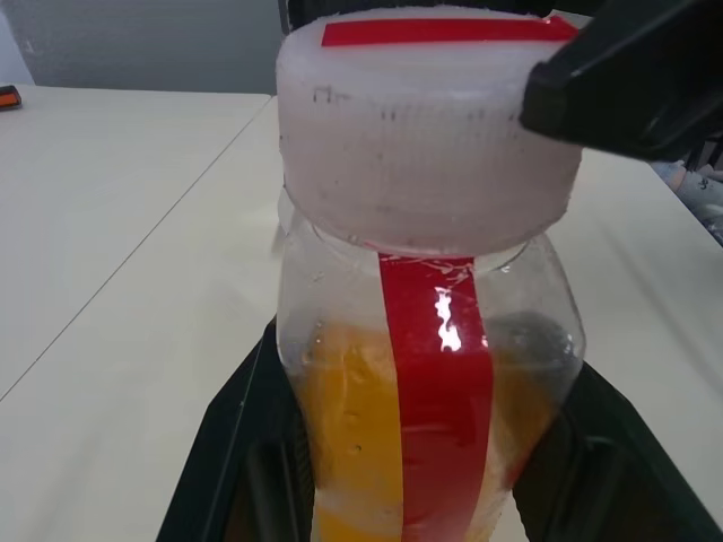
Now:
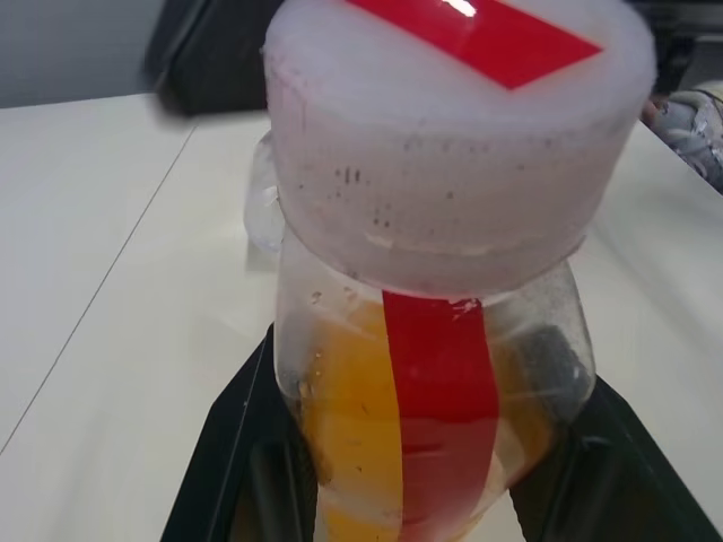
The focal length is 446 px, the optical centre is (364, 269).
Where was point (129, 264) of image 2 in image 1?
[158, 232]
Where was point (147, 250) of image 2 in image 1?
[178, 221]
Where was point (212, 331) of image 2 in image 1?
[232, 305]
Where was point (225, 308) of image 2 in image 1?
[247, 287]
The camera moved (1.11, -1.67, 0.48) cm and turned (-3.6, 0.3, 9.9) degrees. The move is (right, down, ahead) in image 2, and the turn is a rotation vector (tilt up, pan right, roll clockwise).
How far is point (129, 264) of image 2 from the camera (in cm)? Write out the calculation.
In image 1: (158, 232)
Lens distortion: small
Corrected for the turn = (158, 232) rotated by (3.6, -0.3, -9.9) degrees = (148, 240)
Parallax in y = 240 - 264 = -24 px
Pixels from centre = 240 - 269 = -29 px
Depth = (focal length * move down - pixels from centre * move ahead) / parallax = (446 * (-1.67) - (-29) * 0.48) / (-24) = (-744.82 - (-13.92)) / (-24) = -730.9 / (-24) = 30.5 cm
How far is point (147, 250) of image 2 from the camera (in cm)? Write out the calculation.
In image 1: (178, 221)
Lens distortion: small
Corrected for the turn = (178, 221) rotated by (3.6, -0.3, -9.9) degrees = (166, 226)
Parallax in y = 226 - 250 = -24 px
Pixels from centre = 226 - 269 = -43 px
Depth = (focal length * move down - pixels from centre * move ahead) / parallax = (446 * (-1.67) - (-43) * 0.48) / (-24) = (-744.82 - (-20.64)) / (-24) = -724.18 / (-24) = 30.2 cm
